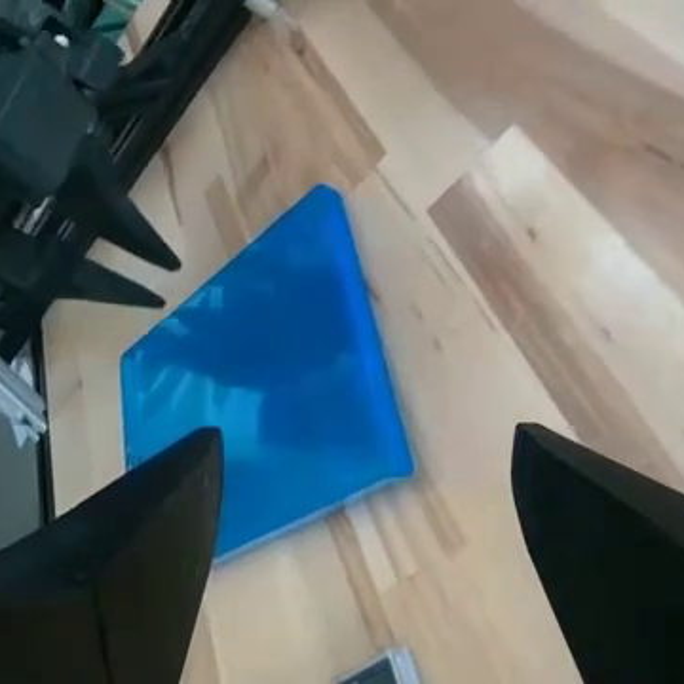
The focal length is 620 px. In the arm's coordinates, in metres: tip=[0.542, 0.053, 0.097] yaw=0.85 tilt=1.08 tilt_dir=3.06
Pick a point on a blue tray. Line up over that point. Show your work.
Blue tray: at (259, 363)
Spot straight below the gripper: (611, 507)
Offset right in the picture ≈ -0.131 m
Offset up in the picture ≈ 0.075 m
Picture right, in the arm's axes = (cos(yaw), sin(yaw)) = (cos(0.85), sin(0.85)) = (0.660, 0.751)
Picture up, in the arm's axes = (-sin(yaw), cos(yaw)) = (-0.751, 0.660)
Move = offset right × picture right + offset up × picture up = -0.131 × (0.660, 0.751) + 0.075 × (-0.751, 0.660) = (-0.143, -0.049) m
Target = tip + move = (0.542, 0.053) + (-0.143, -0.049) = (0.399, 0.004) m
Length of the move = √((-0.143)² + (-0.049)²) = 0.151 m
Already lined up (within 0.02 m)? 0.151 ≥ 0.02, so no
